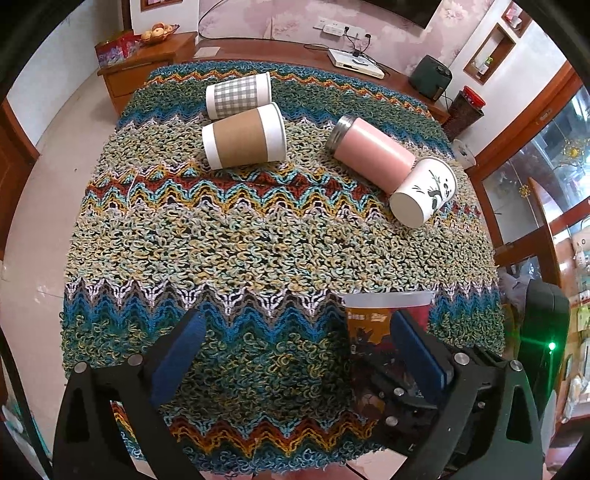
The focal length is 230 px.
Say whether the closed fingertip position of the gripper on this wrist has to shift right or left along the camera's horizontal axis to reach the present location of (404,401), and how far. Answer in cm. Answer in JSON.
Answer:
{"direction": "right", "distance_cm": 6.5}

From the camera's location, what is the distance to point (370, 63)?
1029mm

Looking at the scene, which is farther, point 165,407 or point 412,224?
point 412,224

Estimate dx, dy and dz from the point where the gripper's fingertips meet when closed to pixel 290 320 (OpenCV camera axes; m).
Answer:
(-0.005, 0.035, 0.077)

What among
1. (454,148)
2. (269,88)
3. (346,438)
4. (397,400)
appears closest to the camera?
(397,400)

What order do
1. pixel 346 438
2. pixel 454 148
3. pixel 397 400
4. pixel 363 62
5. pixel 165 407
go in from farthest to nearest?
1. pixel 454 148
2. pixel 363 62
3. pixel 346 438
4. pixel 165 407
5. pixel 397 400

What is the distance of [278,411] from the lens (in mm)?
174

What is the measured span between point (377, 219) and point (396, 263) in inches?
2.31

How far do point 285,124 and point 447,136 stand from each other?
5.767ft

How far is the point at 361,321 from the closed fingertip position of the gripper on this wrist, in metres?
0.07

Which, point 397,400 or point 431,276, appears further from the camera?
point 431,276

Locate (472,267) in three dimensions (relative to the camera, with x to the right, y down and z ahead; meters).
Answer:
(0.284, 0.033, 0.281)

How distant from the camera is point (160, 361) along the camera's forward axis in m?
0.07

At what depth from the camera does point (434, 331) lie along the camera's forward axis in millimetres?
232

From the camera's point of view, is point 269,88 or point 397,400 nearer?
point 397,400

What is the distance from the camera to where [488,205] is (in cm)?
135.2

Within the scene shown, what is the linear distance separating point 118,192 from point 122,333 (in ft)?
0.54

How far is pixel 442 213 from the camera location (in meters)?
0.30

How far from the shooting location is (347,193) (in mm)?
266

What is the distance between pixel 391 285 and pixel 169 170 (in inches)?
11.61

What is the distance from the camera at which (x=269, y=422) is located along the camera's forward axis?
16.8 centimetres

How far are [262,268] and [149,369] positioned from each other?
0.16m

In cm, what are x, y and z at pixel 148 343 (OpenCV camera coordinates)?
(-14.2, 9.3, 17.0)

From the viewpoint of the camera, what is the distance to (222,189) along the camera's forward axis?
23.4 centimetres

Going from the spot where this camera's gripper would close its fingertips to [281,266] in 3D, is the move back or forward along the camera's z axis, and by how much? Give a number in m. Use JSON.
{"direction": "forward", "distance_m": 0.091}

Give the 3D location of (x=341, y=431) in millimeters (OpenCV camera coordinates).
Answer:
(48, 192, 175)

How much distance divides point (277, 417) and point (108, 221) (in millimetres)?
281
